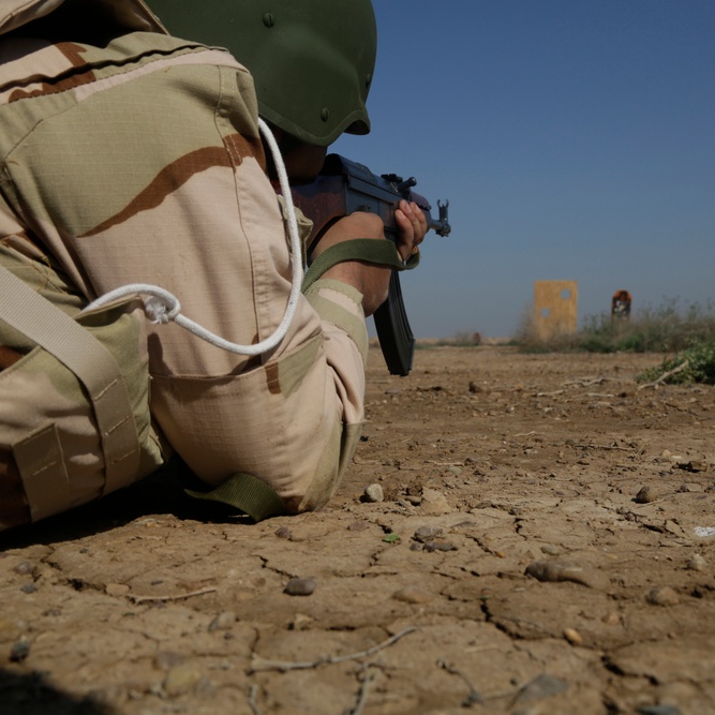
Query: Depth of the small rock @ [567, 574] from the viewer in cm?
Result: 69.7
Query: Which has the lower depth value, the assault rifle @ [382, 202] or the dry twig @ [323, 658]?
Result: dry twig
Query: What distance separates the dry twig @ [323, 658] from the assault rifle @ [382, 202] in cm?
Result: 82.2
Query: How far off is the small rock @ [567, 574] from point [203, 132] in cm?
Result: 38.0
